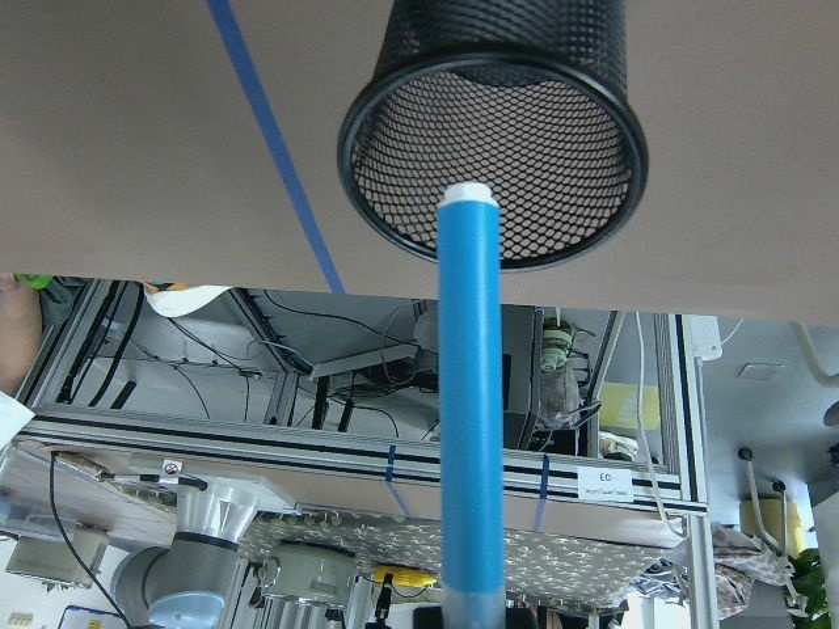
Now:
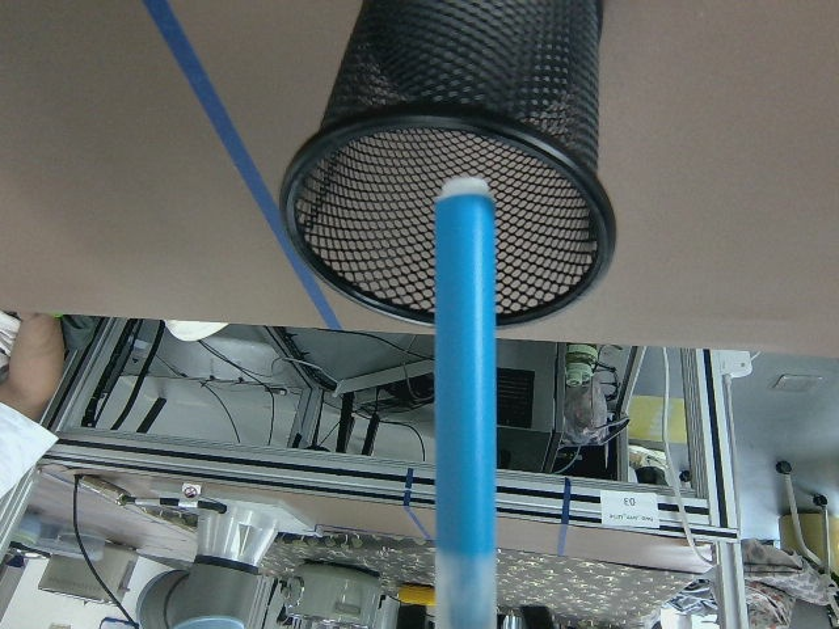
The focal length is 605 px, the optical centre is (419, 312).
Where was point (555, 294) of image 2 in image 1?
[581, 236]
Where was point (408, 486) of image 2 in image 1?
[390, 463]
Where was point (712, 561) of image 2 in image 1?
[683, 534]
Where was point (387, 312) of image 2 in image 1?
[422, 254]
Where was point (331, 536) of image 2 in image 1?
[310, 514]
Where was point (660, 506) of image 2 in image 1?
[634, 481]
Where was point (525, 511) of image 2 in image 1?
[504, 486]
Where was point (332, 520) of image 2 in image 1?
[312, 498]
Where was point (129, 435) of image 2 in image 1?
[107, 412]
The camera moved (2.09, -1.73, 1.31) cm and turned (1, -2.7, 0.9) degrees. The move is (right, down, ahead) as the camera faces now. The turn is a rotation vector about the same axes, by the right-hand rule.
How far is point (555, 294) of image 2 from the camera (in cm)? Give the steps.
In image 1: (581, 236)
Lens distortion: small
Corrected for the turn = (581, 236) rotated by (-1, 2.7, -0.9) degrees = (610, 243)
Disparity in x = 610 - 555 = 55 px
Pixels from centre = 610 - 419 = 191 px
Depth = (focal length * move right - pixels from centre * move ahead) / disparity = (605 * 2.09 - 191 * 1.31) / 55 = (1264.45 - 250.21) / 55 = 1014.24 / 55 = 18.4 cm
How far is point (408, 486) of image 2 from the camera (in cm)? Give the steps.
In image 1: (390, 463)
Lens distortion: small
Corrected for the turn = (390, 463) rotated by (-1, 2.7, -0.9) degrees = (421, 474)
Disparity in x = 421 - 408 = 13 px
Pixels from centre = 421 - 419 = 2 px
Depth = (focal length * move right - pixels from centre * move ahead) / disparity = (605 * 2.09 - 2 * 1.31) / 13 = (1264.45 - 2.62) / 13 = 1261.83 / 13 = 97.1 cm
